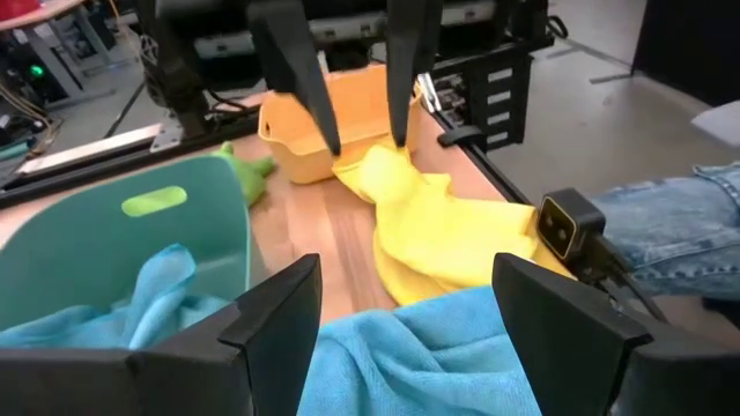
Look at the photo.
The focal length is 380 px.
Which gripper-frame move puts the fingers right at the blue towel located at (439, 348)? Answer in centimeters.
3.5 centimeters to the right; 12.0 centimeters down; 11.3 centimeters forward.
Distance from the jaw tips to the yellow towel located at (439, 232) along the approach axis? Answer in centimeters.
20.9 centimeters.
left/right distance from the fingertips to the yellow towel located at (439, 232)
Answer in centimeters.
4.8 centimeters to the right.
